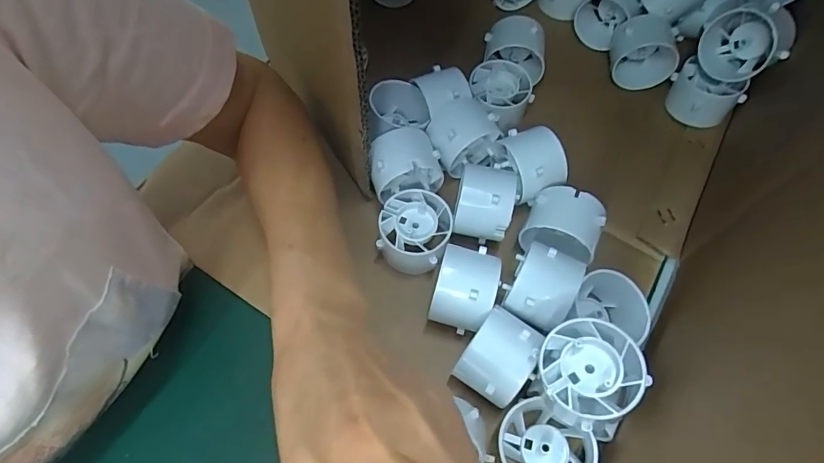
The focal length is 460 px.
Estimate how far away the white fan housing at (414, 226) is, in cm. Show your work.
Edges: (414, 189), (414, 274)
True size ≈ 5.8 cm
Size in the image = 274 − 189 = 85 px
Depth = focal length × true size / size in the image = 460 × 5.8 / 85 = 31.4 cm
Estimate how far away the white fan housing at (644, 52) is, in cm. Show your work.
Edges: (643, 14), (643, 90)
True size ≈ 6.3 cm
Size in the image = 90 − 14 = 76 px
Depth = focal length × true size / size in the image = 460 × 6.3 / 76 = 38.1 cm
